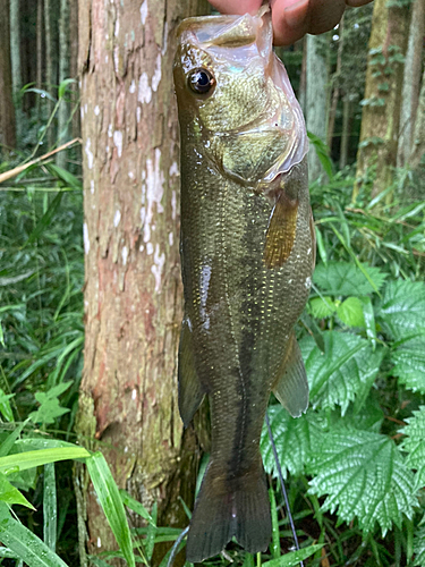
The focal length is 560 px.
[request] What's the depth of the serrated leaf @ x=363, y=479 in this frame? A rough figure will do.
[reply] Depth: 17 in.
[request] What depth does the camera see the point at x=364, y=449 at? A rough figure will do.
[reply] Roughly 18 in from the viewpoint.
[request] Which is farther from the spot the photo was taken from, the point at x=287, y=130 or the point at x=341, y=420?
[reply] The point at x=341, y=420 is further.
[request] How far into the scene is the point at x=153, y=136, counting from the camera? A rough figure will do.
[reply] Close to 17 in.
